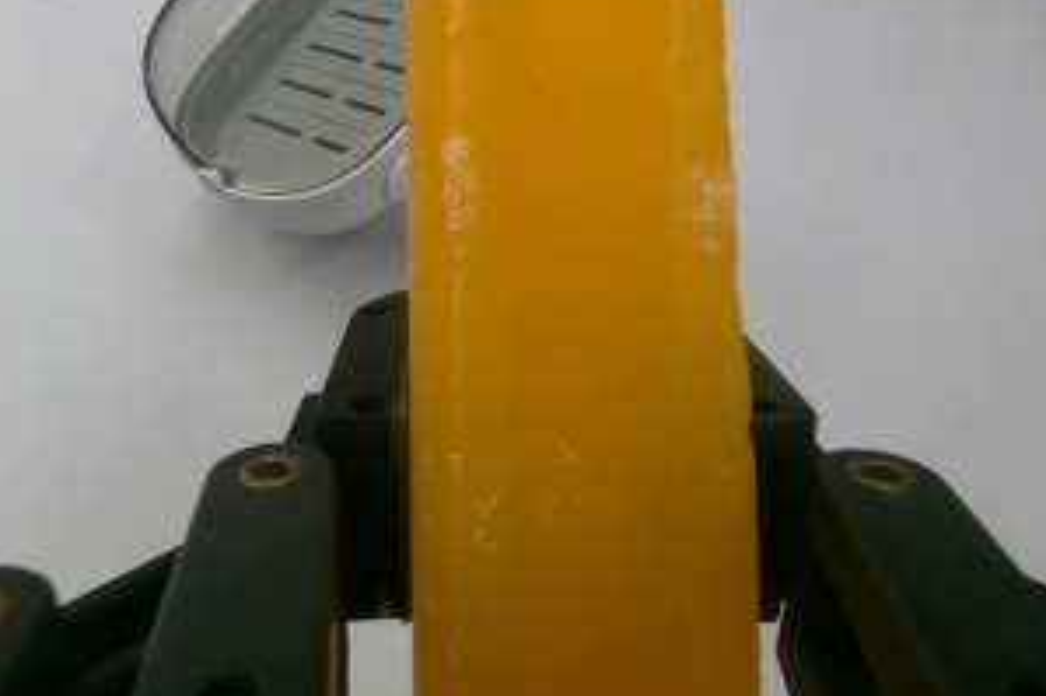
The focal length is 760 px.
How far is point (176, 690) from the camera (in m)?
0.05
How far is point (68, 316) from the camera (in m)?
0.26
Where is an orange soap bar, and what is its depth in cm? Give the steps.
Location: (582, 470)
Opposite edges: (412, 377), (745, 370)
Span in pixels = √((745 − 412)² + (377 − 370)²) = 333 px
Physical span ≈ 3.4 cm
Distance from the camera = focal length × physical span / span in pixels = 760 × 3.4 / 333 = 7.8 cm
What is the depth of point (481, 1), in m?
0.08
